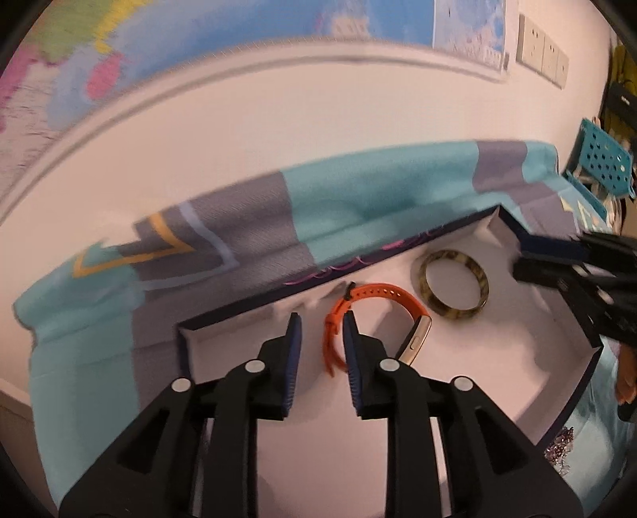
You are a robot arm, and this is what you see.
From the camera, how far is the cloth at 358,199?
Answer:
About 9.1 inches from the camera.
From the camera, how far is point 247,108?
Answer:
About 6.1 inches from the camera.
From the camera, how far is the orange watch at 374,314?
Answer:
About 6.4 inches from the camera.
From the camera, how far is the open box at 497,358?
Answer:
About 5.3 inches from the camera.
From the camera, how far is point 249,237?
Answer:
About 8.6 inches from the camera.
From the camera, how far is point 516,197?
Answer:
About 9.5 inches from the camera.
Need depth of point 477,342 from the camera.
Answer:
I'd say 5.7 inches.
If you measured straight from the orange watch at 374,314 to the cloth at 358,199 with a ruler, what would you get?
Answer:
~4.6 inches
